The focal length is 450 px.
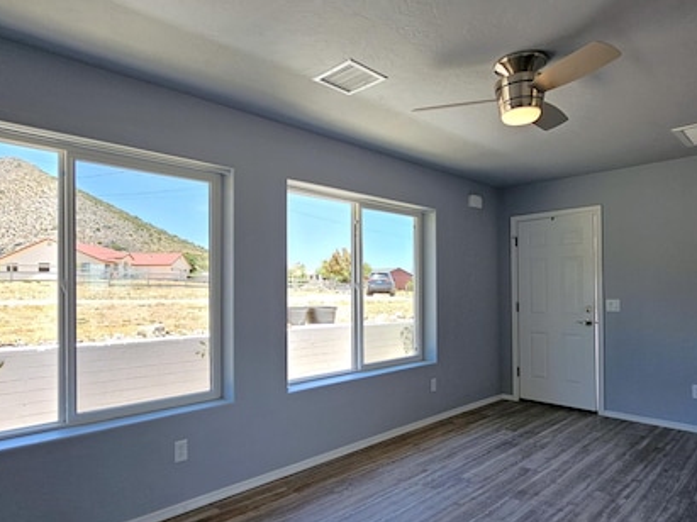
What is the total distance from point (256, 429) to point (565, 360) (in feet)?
11.6

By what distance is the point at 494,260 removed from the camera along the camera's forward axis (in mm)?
5354

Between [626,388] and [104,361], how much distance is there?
15.2 feet

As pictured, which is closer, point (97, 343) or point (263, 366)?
point (97, 343)

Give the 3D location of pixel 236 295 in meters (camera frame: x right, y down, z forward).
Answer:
(-0.74, 0.24, 2.91)

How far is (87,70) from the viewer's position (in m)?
2.40

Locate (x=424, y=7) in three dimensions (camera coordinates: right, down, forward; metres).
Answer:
(0.32, -1.07, 1.97)

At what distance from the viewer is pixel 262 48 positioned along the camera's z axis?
7.43 feet

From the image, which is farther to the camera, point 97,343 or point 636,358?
point 636,358

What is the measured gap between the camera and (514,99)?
231 centimetres

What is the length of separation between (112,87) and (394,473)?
303 centimetres

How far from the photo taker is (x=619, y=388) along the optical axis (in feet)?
14.7

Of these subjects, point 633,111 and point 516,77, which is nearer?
point 516,77

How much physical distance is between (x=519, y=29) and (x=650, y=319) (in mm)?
3469

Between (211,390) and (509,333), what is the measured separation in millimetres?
3702

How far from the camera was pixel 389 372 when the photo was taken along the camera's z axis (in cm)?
394

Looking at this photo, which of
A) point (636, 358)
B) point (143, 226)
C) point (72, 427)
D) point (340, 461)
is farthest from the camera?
point (636, 358)

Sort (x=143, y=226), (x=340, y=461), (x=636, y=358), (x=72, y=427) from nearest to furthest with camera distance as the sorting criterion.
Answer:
(x=72, y=427)
(x=143, y=226)
(x=340, y=461)
(x=636, y=358)

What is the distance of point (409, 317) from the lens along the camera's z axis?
442 centimetres

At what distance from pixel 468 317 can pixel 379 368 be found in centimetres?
140

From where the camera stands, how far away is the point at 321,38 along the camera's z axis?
218 centimetres

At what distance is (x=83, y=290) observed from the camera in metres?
2.43

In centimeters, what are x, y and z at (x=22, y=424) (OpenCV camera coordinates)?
(-165, 83, 218)
